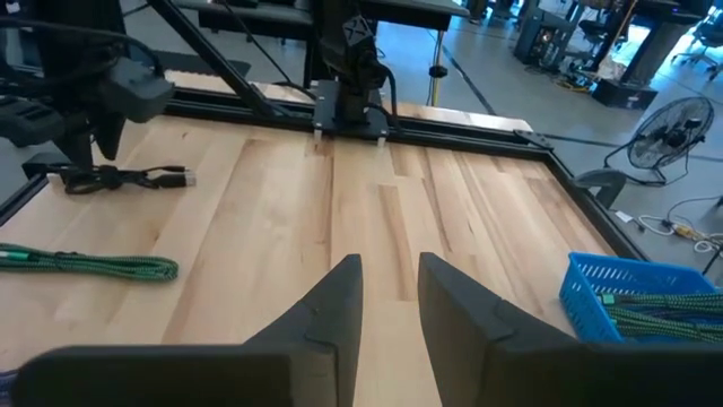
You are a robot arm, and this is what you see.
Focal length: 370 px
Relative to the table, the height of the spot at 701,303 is 6.7 cm.
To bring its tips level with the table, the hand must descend 21.8 cm.
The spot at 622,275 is 4.1 cm above the table.
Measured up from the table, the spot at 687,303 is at 6.1 cm.
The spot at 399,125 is 1.7 cm above the table.
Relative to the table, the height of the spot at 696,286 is 4.7 cm.
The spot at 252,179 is 0.0 cm above the table.
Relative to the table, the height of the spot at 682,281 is 4.7 cm.
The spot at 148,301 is 0.0 cm above the table.
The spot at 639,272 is 4.8 cm above the table.
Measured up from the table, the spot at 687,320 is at 4.8 cm.
